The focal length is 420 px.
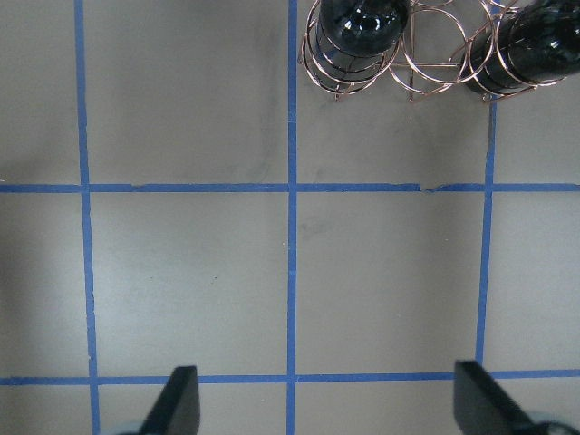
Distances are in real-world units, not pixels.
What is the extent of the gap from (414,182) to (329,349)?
230mm

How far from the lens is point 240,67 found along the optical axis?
481 millimetres

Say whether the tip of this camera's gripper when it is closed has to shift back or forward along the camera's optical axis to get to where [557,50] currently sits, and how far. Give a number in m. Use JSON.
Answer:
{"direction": "forward", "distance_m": 0.188}

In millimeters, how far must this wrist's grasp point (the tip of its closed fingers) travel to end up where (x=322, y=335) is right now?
372

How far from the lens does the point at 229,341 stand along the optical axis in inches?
20.36

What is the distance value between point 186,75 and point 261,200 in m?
0.167

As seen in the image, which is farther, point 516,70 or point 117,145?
point 117,145

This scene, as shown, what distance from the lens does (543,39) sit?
353 millimetres

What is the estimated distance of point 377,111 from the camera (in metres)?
0.491

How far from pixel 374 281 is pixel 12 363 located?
458 mm

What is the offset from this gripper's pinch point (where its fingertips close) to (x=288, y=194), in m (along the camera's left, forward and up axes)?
(0.019, 0.340, 0.084)

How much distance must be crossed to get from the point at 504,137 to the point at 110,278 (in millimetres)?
502

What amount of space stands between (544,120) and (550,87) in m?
0.039

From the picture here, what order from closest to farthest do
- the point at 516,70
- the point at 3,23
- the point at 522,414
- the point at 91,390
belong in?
the point at 522,414, the point at 516,70, the point at 3,23, the point at 91,390

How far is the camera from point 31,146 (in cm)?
48.4

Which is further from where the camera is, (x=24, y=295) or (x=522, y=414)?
(x=24, y=295)

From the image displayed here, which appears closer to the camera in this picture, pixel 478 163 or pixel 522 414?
pixel 522 414

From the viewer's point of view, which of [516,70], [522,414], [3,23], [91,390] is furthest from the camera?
[91,390]

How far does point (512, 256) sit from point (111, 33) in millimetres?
542

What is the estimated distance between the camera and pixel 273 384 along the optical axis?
20.67 inches

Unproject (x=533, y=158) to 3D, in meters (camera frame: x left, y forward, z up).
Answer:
(-0.286, 0.503, 0.068)

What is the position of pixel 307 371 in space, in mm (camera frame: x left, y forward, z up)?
(-16, 524, -196)

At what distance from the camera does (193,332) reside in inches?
20.26

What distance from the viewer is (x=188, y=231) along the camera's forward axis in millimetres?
501

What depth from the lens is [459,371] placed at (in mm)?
142

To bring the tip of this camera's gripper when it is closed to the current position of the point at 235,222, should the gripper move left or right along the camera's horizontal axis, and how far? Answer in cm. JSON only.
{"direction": "left", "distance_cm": 8.3}

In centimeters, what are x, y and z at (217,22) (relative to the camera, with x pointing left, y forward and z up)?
(8.9, 47.5, 21.9)
